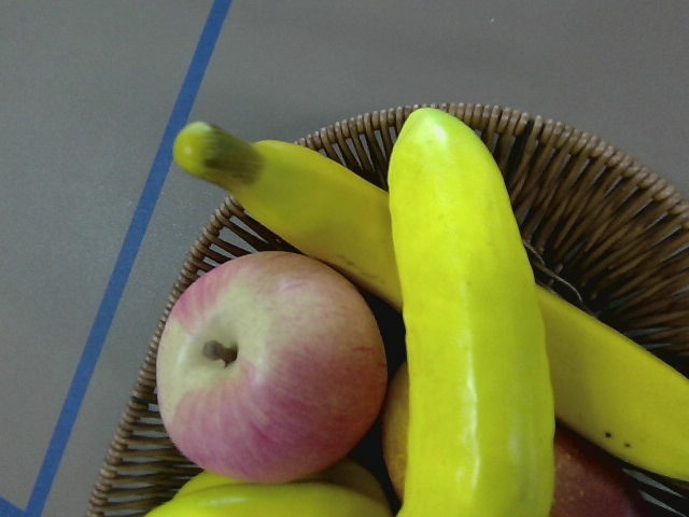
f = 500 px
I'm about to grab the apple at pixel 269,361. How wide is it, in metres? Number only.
0.083
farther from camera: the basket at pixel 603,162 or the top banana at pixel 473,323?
basket
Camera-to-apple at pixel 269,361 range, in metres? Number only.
0.156
